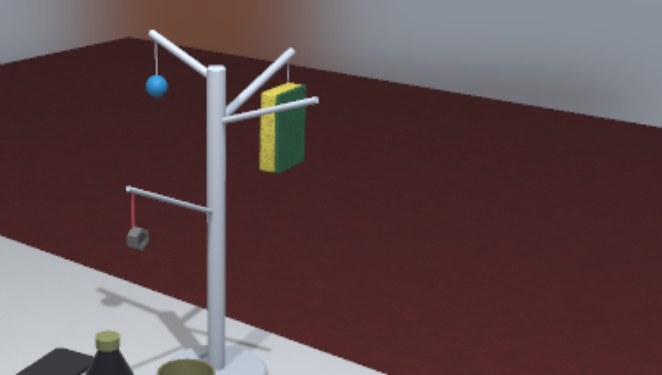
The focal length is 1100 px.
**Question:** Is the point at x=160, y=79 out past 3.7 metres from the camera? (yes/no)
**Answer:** no

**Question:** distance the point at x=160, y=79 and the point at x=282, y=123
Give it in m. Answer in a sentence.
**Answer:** The estimated distance from the point at x=282, y=123 to the point at x=160, y=79 is 0.19 metres.

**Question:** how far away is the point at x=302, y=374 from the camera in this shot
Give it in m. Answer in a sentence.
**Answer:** The distance between the lens and the point at x=302, y=374 is 1.60 metres.

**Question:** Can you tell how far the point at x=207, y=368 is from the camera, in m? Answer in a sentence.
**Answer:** The point at x=207, y=368 is at a depth of 1.40 metres.

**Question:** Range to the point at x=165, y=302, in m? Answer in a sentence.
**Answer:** The point at x=165, y=302 is at a depth of 1.81 metres.

